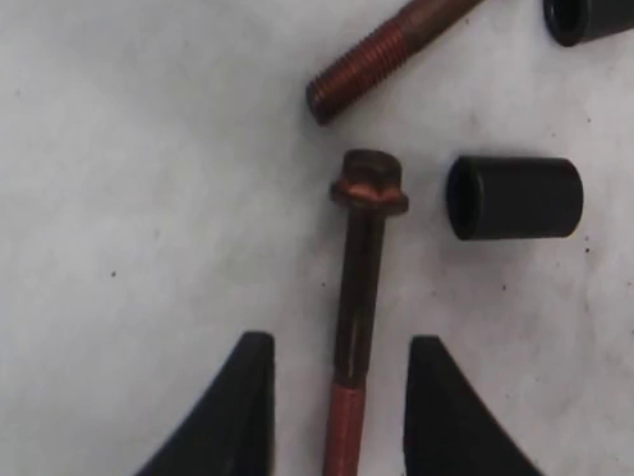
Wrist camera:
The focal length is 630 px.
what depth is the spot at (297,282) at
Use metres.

It's roughly 0.150 metres from the lens.

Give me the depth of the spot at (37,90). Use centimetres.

12.7 centimetres, roughly.

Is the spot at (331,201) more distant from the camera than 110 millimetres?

yes

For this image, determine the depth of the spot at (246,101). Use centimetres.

Approximately 13.7 centimetres.

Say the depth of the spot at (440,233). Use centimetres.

Maybe 15.8 centimetres.

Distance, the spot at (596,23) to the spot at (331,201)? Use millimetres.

Best guess: 76 millimetres.

